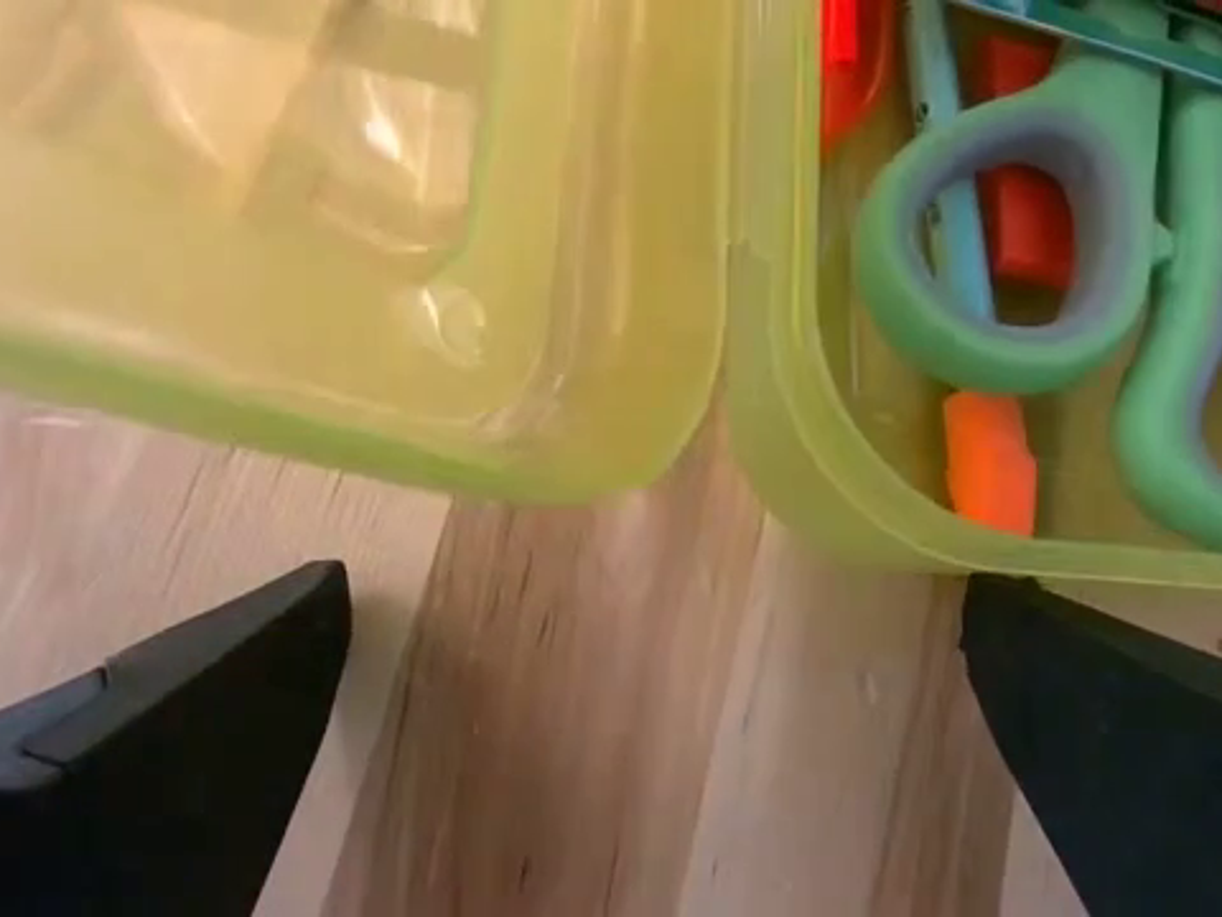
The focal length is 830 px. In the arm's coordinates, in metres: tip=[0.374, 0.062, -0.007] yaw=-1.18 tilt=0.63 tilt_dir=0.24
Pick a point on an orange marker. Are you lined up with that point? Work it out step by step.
Orange marker: at (996, 444)
Where the gripper would land if it went straight down: (660, 615)
Offset right in the image ~ 0.045 m
Offset up in the image ~ 0.023 m
Image right, in the arm's axes = (cos(yaw), sin(yaw)) = (cos(-1.18), sin(-1.18)) = (0.381, -0.925)
Image up, in the arm's axes = (-sin(yaw), cos(yaw)) = (0.925, 0.381)
Move = offset right * image right + offset up * image up = 0.045 * (0.381, -0.925) + 0.023 * (0.925, 0.381) = (0.038, -0.033) m
Goal = tip + move = (0.374, 0.062) + (0.038, -0.033) = (0.412, 0.029) m
Distance to move = sqrt(0.038**2 + (-0.033)**2) = 0.050 m
Lined up (within 0.02 m)? 0.050 >= 0.02, so no
